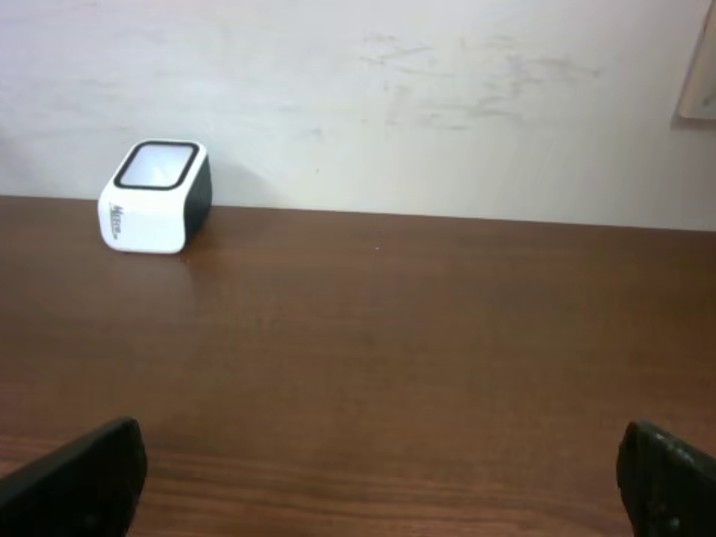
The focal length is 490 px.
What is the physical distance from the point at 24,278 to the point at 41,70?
27.0 centimetres

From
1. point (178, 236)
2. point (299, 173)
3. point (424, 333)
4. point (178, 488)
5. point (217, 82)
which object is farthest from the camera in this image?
point (299, 173)

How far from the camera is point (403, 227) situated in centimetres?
59.9

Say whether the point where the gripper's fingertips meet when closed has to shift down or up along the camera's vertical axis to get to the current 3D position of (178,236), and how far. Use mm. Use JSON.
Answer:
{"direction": "up", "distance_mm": 68}

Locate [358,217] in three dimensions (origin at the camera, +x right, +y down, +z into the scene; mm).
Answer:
(2, -66, 624)

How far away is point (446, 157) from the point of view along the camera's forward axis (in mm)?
598

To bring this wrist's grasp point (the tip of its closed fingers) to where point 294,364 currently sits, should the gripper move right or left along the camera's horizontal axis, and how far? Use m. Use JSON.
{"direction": "left", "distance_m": 0.052}

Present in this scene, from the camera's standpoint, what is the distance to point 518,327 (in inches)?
16.46

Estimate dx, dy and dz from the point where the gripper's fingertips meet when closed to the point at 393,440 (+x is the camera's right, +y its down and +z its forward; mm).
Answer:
(19, 76, 214)

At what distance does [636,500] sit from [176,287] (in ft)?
1.455

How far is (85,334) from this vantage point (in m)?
0.402

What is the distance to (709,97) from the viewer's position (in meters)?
0.534

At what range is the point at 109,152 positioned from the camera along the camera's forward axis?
62.4 cm

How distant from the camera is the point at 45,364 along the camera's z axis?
369 mm

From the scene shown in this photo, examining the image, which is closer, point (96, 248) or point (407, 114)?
point (96, 248)

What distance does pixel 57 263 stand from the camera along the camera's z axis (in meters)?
0.502

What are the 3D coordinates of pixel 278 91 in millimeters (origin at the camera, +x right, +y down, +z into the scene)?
(-94, -209, 576)

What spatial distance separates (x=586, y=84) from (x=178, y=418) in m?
0.543

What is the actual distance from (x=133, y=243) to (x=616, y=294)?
0.499m

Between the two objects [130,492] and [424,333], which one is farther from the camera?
[424,333]

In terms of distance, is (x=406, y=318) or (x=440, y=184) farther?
(x=440, y=184)

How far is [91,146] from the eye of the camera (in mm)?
623

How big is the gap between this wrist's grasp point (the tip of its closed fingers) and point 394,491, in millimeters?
205

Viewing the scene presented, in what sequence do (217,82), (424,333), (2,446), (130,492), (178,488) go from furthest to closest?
(217,82) → (424,333) → (2,446) → (178,488) → (130,492)

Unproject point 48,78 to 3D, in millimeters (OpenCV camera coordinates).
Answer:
(-368, -226, 586)

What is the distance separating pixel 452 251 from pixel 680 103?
32.4cm

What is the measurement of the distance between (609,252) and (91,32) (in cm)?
64.9
